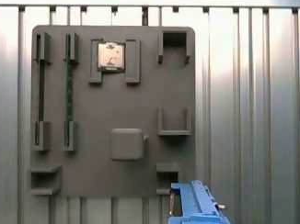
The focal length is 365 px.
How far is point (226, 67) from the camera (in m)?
0.48
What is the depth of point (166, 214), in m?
0.47
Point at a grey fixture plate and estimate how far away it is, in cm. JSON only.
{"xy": [115, 112], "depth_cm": 46.1}
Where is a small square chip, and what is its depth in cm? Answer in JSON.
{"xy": [111, 55], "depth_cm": 45.5}
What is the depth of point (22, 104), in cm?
46.5
